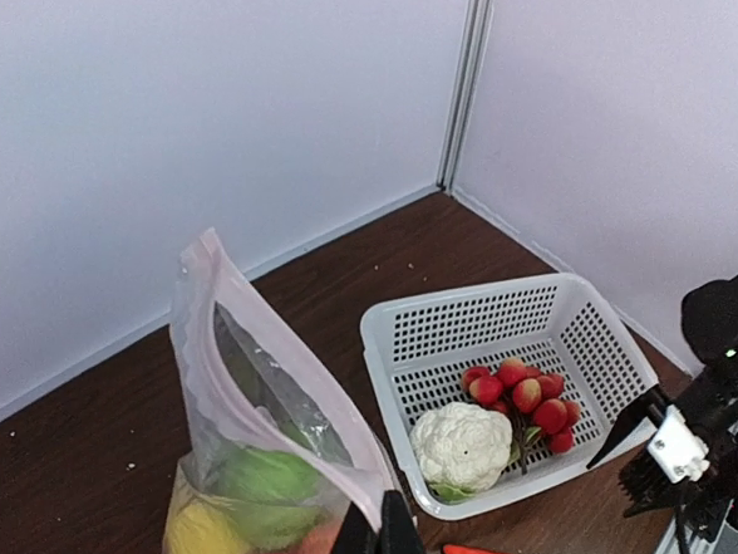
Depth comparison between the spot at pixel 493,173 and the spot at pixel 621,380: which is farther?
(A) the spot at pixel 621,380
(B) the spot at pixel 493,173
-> B
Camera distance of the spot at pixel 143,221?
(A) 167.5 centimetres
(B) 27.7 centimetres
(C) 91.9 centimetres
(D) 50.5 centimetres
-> D
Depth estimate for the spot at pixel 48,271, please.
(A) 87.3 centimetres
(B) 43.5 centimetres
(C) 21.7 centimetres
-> B
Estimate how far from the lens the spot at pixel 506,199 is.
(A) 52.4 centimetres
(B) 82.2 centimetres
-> B
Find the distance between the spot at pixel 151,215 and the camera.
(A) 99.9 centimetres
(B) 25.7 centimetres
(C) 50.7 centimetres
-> C
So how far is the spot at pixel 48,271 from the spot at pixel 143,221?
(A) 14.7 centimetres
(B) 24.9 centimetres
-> A
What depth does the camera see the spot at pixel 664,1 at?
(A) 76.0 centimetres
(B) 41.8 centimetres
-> B
